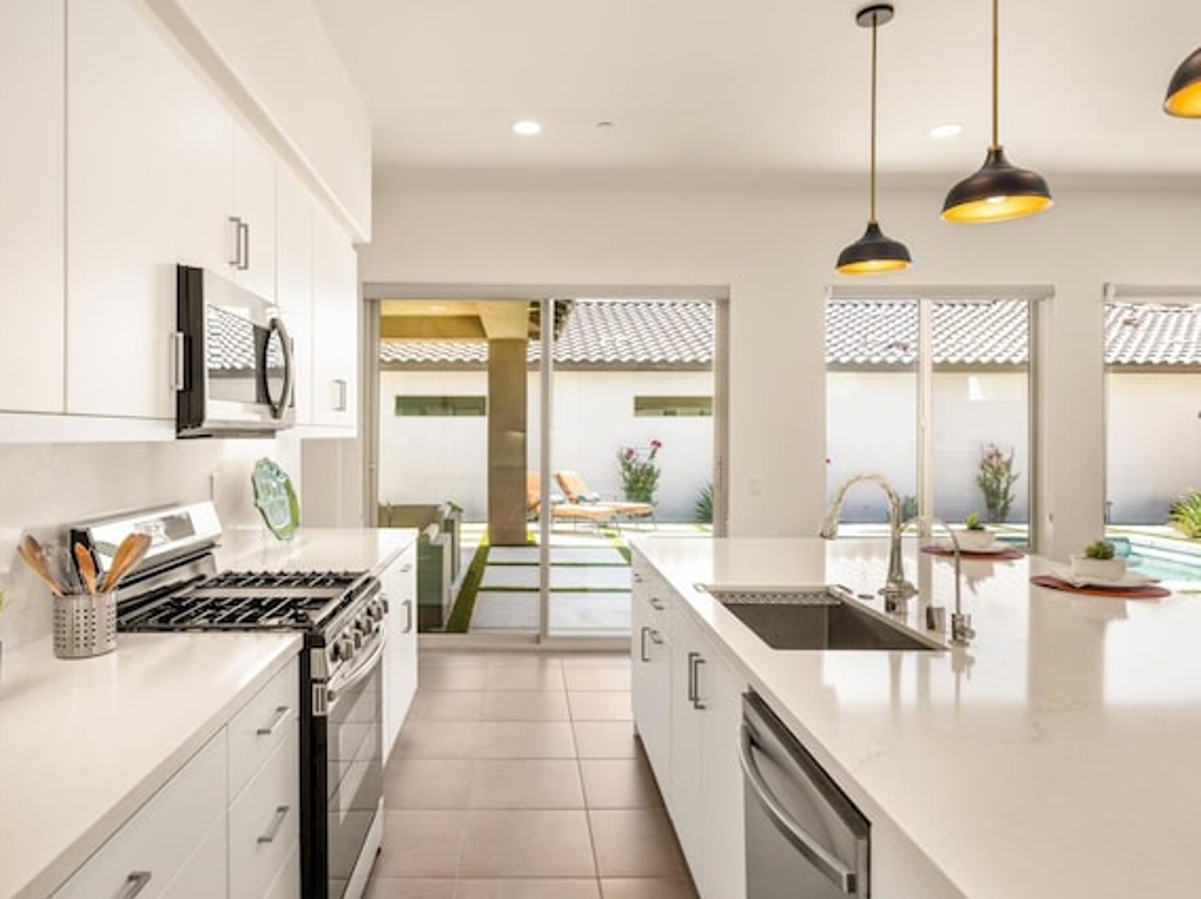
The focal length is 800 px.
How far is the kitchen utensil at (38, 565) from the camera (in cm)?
170.7
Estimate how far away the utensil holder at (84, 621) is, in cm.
169.9
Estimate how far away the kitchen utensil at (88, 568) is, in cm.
174.3
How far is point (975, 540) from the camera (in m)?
3.15
